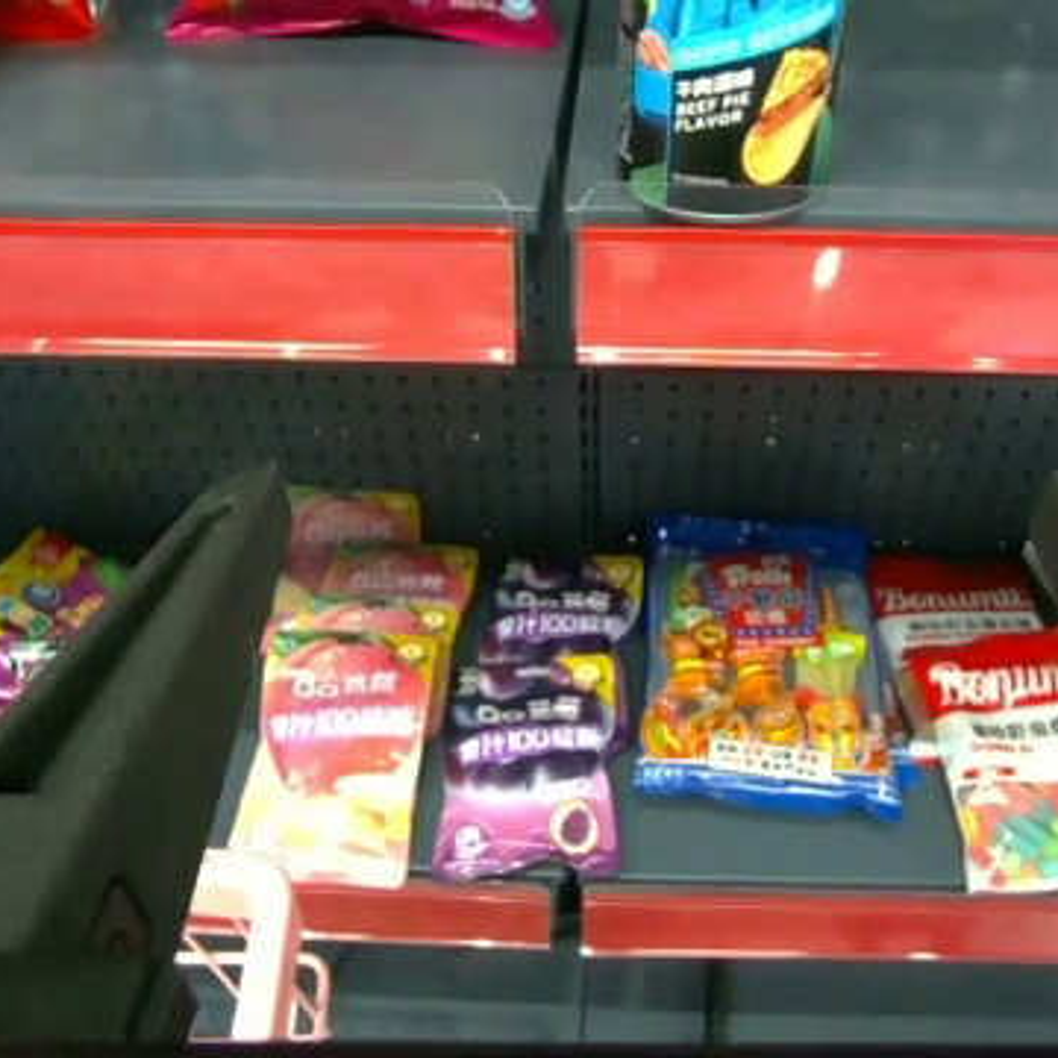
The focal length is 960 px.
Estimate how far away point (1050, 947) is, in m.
0.57
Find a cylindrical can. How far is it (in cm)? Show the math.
Location: (724, 60)
Edges: (621, 110), (830, 110)
Apparent size = 830 − 621 = 209 px
True size ≈ 5.9 cm
Depth = focal length × true size / apparent size = 960 × 5.9 / 209 = 27.1 cm
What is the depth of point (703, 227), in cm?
27.0
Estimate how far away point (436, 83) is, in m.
0.37
